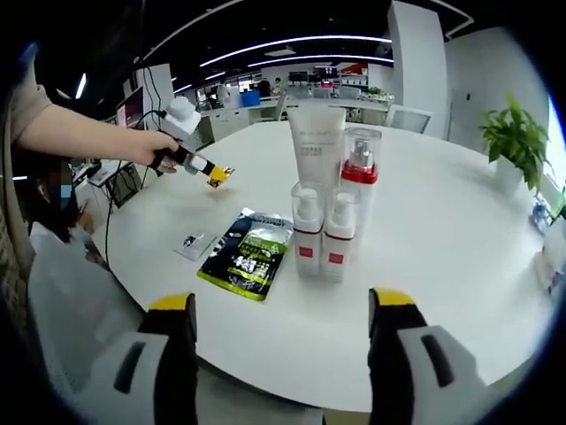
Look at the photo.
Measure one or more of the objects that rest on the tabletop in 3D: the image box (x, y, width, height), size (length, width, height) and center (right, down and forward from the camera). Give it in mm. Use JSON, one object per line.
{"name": "white squeeze tube", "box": [321, 189, 38, 93], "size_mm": [29, 26, 118], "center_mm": [56, 37, 186]}
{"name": "white squeeze tube", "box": [291, 182, 33, 94], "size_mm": [28, 27, 120], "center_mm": [27, 31, 197]}

